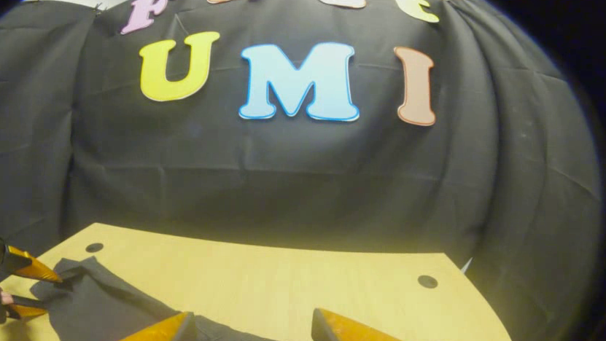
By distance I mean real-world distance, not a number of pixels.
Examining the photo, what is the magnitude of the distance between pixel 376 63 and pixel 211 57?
0.559m

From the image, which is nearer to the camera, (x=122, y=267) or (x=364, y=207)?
(x=122, y=267)

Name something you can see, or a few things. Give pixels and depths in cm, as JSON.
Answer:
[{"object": "pale wooden table", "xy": [297, 292], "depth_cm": 38.9}]

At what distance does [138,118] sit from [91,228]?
1.703 feet

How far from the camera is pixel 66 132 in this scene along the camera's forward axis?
0.747 meters

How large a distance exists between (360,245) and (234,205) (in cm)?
45.8

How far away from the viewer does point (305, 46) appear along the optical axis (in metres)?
0.683

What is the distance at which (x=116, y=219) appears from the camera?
78.6 cm

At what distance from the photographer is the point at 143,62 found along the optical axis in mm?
712

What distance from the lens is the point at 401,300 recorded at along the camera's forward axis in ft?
1.220

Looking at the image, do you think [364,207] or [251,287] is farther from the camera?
[364,207]

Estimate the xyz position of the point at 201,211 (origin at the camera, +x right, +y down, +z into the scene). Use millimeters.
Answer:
(-351, 157, 739)

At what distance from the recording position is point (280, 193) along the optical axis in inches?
28.35

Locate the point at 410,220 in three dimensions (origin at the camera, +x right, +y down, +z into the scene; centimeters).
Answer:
(39.2, 17.8, 74.9)

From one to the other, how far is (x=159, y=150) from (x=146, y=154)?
0.070 metres

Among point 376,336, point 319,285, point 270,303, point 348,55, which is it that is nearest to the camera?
point 376,336

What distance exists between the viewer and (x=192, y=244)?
54.6cm

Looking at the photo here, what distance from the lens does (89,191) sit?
78.7cm
